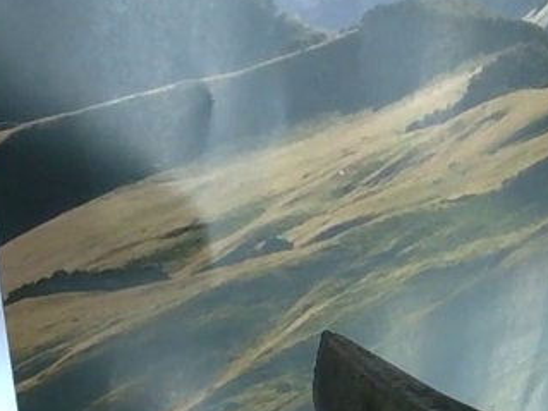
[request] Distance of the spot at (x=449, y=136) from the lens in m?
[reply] 0.191
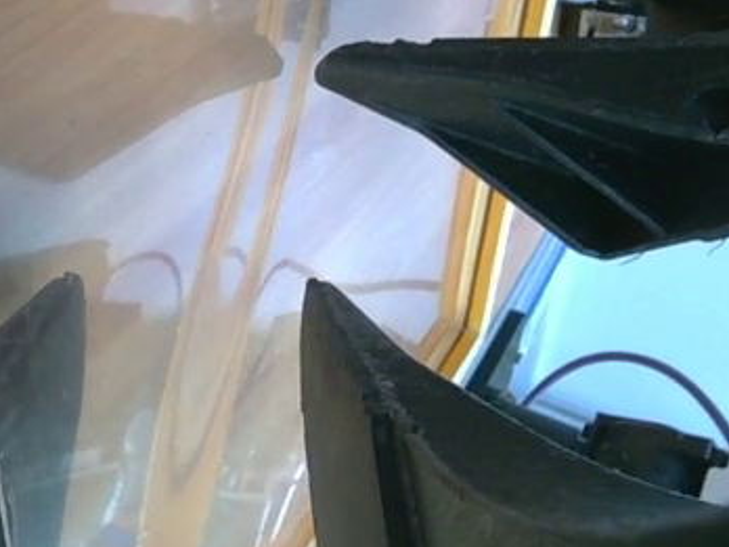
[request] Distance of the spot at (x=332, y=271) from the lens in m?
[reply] 0.285
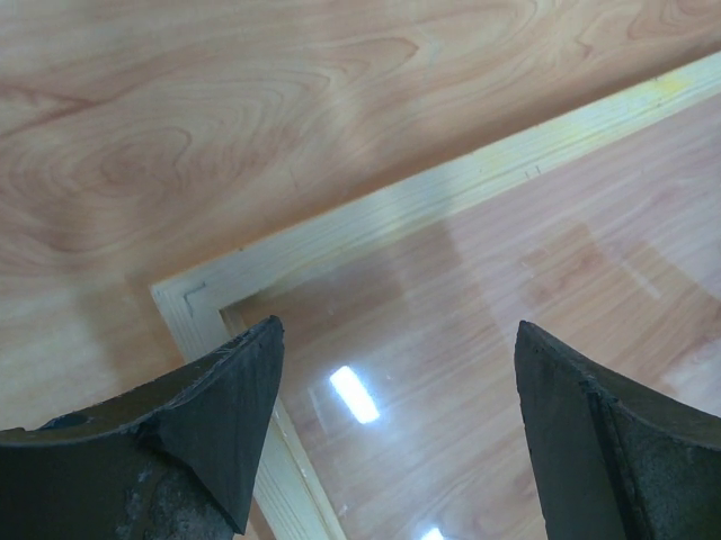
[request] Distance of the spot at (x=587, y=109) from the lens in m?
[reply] 0.188
